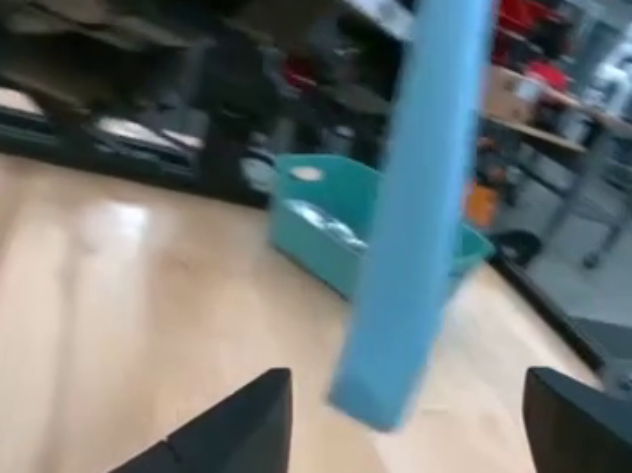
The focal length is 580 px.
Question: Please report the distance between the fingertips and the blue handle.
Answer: 3.9 cm

